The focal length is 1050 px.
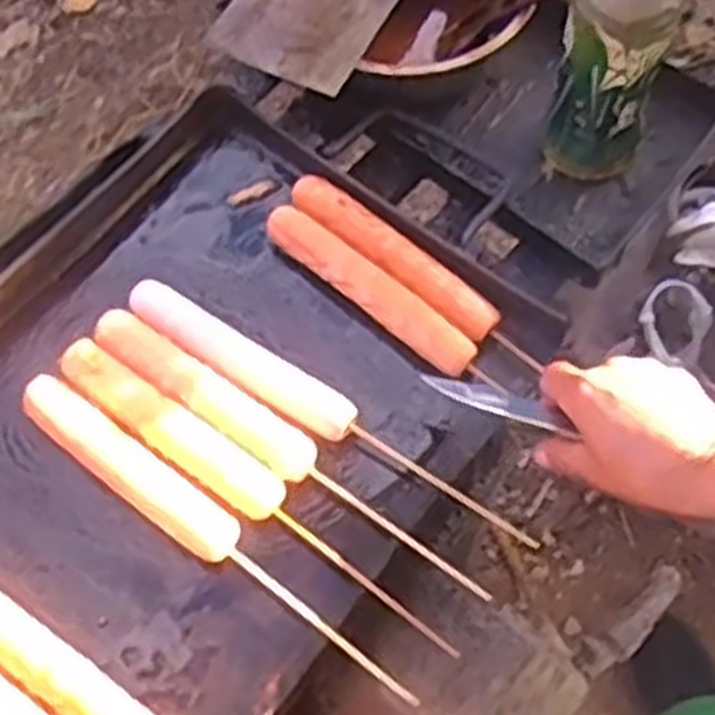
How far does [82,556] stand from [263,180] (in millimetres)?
275

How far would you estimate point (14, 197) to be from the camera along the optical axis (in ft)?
5.063

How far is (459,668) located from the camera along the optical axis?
0.628 meters

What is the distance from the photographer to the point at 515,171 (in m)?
0.740

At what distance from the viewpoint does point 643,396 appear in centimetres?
53.9

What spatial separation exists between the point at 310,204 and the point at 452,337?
13.2 centimetres

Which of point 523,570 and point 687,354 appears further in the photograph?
point 523,570

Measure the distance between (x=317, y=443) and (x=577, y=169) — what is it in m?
0.275

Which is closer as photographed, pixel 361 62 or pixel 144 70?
pixel 361 62

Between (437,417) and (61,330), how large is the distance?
0.798 feet

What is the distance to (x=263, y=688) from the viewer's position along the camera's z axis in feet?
1.893

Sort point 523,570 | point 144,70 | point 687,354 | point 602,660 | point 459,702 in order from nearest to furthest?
point 459,702 < point 602,660 < point 687,354 < point 523,570 < point 144,70

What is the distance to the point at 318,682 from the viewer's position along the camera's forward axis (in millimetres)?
664

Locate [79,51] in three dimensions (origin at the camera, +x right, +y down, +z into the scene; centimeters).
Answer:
(-42.5, -46.9, 162.6)

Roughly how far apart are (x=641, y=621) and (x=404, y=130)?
0.370m

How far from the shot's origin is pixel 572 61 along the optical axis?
0.665 metres

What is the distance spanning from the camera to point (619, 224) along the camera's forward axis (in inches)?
28.35

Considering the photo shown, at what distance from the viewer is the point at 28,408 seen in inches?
24.93

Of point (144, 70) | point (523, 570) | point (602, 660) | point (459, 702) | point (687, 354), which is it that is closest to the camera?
point (459, 702)

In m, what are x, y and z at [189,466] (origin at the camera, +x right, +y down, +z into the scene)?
(-0.097, 0.063, 0.617)

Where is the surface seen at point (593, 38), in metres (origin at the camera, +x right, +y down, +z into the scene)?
(0.142, -0.192, 0.625)

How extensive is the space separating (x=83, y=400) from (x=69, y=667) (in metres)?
0.153
